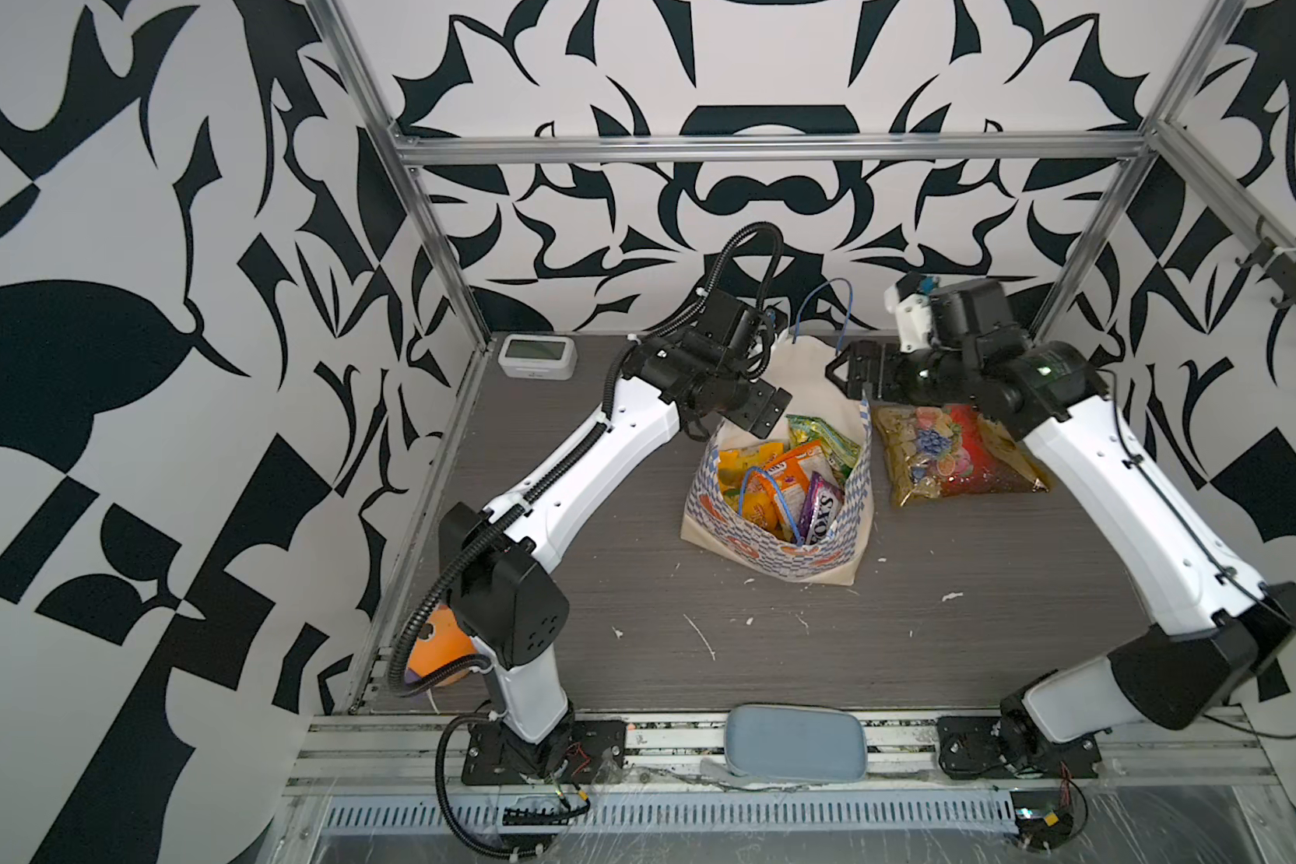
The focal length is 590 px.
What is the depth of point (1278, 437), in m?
0.728
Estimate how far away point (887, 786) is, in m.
0.731
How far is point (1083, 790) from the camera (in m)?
0.710
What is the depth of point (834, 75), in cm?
88.5
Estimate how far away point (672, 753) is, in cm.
76.4
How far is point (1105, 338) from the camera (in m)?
1.066
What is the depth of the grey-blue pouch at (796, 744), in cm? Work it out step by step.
True span ≈ 18.3 cm
Endpoints: (722, 744), (869, 744)
Span in pixels = 869 − 722 = 147 px
Distance = focal length × true span / span in pixels = 590 × 18.3 / 147 = 73.4 cm
